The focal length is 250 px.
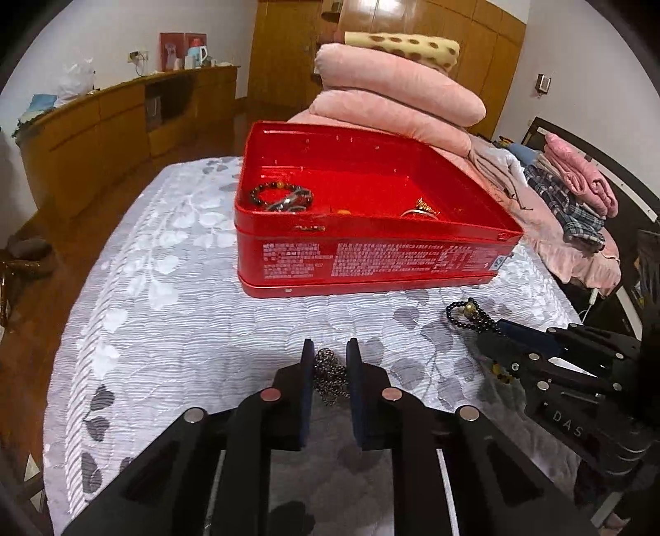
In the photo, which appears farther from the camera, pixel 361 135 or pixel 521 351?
pixel 361 135

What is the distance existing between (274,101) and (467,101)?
3358 mm

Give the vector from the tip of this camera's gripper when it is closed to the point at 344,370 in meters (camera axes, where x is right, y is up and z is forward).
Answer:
(0.008, -0.014, 0.001)

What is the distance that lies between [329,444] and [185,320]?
11.8 cm

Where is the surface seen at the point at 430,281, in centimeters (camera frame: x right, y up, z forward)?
(8.3, -0.1, 19.7)

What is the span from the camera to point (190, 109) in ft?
4.912

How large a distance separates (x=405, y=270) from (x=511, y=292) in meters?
0.152

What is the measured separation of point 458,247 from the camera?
173 mm

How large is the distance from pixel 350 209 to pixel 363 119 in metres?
0.707

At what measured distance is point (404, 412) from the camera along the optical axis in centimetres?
6.7

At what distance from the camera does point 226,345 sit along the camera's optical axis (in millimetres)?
142

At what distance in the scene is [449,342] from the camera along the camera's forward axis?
0.564 ft

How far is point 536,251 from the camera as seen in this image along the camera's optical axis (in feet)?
2.508

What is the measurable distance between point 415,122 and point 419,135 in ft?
0.170

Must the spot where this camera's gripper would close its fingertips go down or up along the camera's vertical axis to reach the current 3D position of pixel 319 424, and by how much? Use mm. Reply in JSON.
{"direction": "down", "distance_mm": 42}

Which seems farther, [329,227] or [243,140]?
[243,140]

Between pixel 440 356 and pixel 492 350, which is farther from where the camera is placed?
pixel 440 356

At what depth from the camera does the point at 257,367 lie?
0.450 feet

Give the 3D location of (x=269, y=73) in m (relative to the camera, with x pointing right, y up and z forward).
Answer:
(-0.877, 3.004, 2.668)

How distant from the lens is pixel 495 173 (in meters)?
0.726

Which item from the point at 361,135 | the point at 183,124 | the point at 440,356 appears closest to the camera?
the point at 440,356

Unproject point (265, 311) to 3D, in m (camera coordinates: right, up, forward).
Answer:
(-0.043, -0.021, 0.164)

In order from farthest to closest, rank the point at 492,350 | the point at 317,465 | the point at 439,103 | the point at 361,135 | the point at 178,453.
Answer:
the point at 439,103, the point at 361,135, the point at 492,350, the point at 317,465, the point at 178,453

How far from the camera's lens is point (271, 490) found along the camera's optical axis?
0.091 meters

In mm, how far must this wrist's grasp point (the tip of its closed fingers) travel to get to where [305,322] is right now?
39

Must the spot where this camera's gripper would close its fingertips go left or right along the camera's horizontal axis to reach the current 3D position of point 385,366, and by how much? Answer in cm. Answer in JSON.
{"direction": "right", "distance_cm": 3.6}

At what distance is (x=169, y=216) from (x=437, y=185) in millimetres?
335
